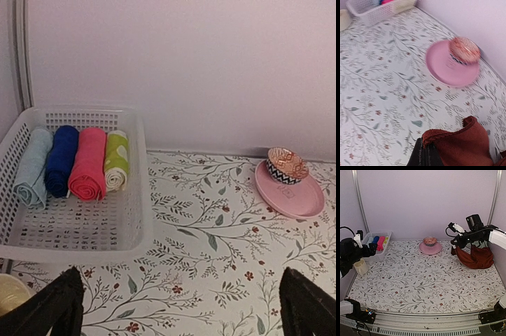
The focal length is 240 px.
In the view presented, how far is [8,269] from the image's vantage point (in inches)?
11.86

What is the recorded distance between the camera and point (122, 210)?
0.422 metres

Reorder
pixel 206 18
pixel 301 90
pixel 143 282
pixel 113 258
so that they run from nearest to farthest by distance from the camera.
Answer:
pixel 113 258 → pixel 143 282 → pixel 206 18 → pixel 301 90

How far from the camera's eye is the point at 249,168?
586 millimetres

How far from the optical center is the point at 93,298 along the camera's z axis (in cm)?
30.3

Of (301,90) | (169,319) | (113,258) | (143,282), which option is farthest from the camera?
(301,90)

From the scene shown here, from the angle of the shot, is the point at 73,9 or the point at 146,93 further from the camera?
the point at 146,93

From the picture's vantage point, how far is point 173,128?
1.854ft

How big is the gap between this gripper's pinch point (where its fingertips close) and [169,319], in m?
0.263

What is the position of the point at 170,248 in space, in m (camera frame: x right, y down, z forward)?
(0.003, 0.137, 0.388)

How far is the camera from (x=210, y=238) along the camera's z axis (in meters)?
0.415

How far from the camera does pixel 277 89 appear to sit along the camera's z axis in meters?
0.514

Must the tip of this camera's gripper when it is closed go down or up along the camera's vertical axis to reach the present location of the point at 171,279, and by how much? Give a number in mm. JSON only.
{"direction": "down", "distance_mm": 124}

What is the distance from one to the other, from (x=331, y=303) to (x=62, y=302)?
98mm

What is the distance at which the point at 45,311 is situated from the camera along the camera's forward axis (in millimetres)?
65

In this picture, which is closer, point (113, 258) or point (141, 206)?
point (113, 258)

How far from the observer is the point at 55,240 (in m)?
0.358

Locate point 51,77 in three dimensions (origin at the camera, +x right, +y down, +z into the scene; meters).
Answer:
(-0.249, -0.189, 0.442)

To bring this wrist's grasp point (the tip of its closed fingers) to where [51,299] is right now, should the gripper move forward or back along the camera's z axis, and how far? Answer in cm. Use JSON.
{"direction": "back", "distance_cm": 2.4}

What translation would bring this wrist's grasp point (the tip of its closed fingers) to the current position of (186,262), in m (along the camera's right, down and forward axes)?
(0.024, 0.105, 0.279)

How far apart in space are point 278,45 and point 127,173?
16.50 inches

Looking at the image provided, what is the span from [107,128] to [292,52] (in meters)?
0.453

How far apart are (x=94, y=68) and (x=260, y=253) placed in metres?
0.487

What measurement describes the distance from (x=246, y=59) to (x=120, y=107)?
29.6cm

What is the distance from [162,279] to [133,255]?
0.114 m

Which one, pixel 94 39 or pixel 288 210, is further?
pixel 288 210

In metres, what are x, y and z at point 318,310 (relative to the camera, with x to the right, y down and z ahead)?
(0.049, 0.048, 0.059)
